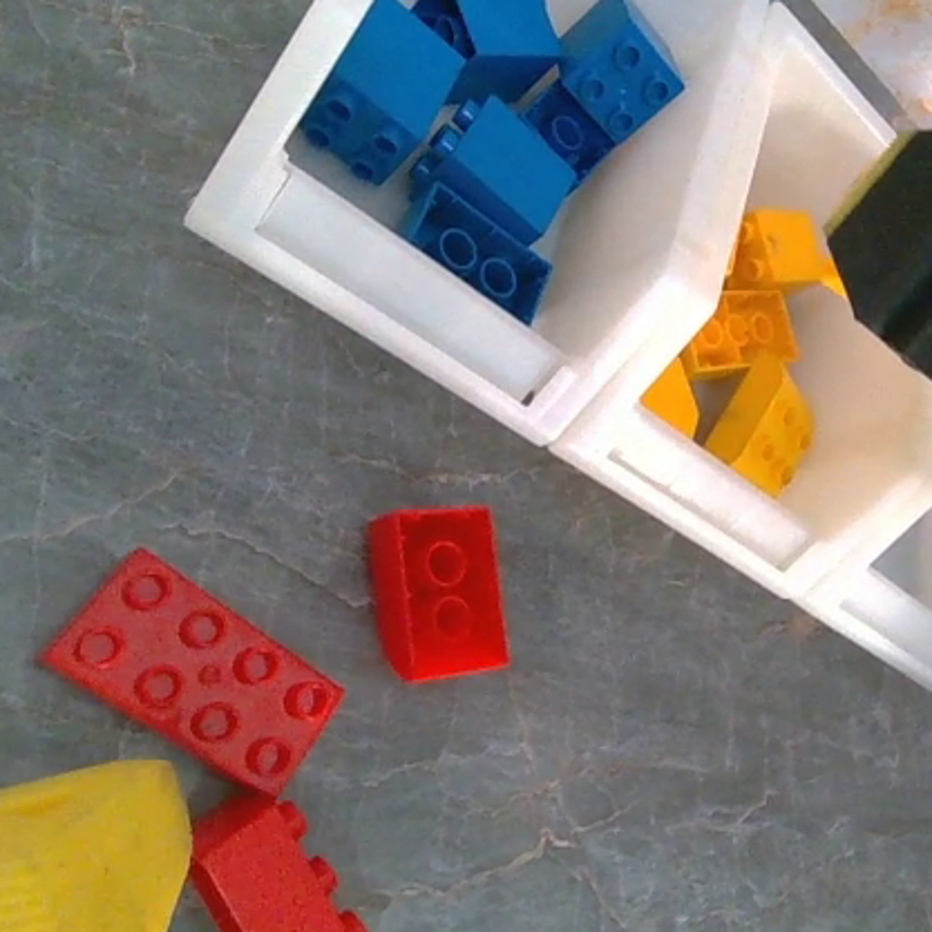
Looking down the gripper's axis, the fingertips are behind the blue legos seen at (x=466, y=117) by 23 cm.
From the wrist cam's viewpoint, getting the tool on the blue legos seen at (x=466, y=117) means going up.
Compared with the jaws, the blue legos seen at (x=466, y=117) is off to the left.
